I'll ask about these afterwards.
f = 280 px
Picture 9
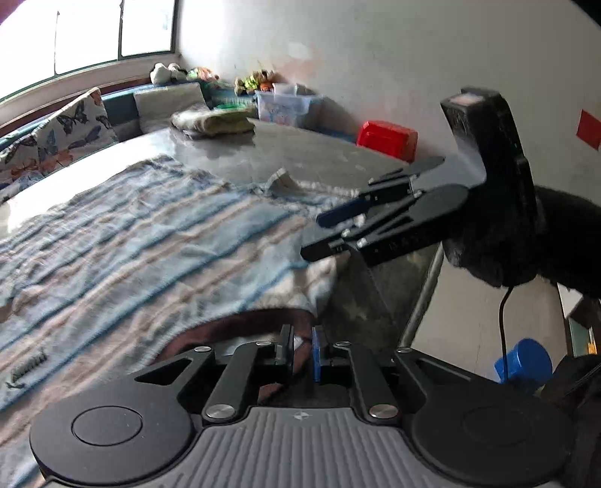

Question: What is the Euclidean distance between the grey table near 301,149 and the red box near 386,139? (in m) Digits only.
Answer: 1.11

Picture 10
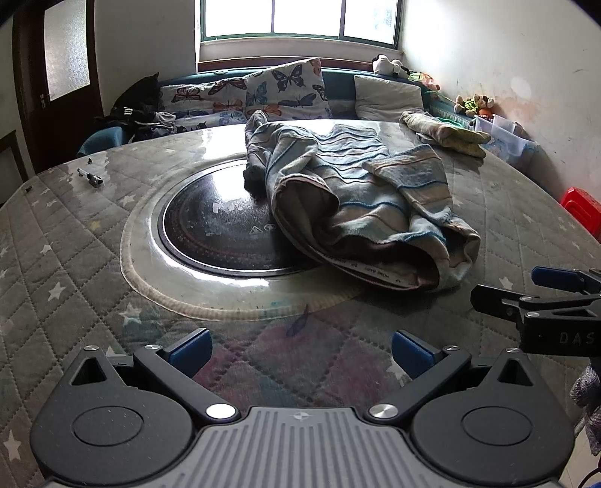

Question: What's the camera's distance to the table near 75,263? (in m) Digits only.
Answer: 0.23

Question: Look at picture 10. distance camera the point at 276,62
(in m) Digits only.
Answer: 1.91

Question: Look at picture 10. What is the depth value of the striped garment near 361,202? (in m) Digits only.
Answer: 0.26

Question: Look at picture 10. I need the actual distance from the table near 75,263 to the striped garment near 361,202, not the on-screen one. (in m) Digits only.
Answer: 0.31

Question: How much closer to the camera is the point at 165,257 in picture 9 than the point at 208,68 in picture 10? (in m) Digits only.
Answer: 1.52

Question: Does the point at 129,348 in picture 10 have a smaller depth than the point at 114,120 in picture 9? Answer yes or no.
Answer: yes

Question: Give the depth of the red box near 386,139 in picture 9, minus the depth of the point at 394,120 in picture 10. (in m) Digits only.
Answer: -0.37

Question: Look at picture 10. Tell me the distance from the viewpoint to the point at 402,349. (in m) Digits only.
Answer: 0.12

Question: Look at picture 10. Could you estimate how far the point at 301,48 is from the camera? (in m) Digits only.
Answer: 2.11

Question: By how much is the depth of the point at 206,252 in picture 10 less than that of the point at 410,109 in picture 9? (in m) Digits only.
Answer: 1.29

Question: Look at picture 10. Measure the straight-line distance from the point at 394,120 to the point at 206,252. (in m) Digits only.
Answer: 2.00

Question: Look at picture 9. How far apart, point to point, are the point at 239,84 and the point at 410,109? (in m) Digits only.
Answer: 1.41

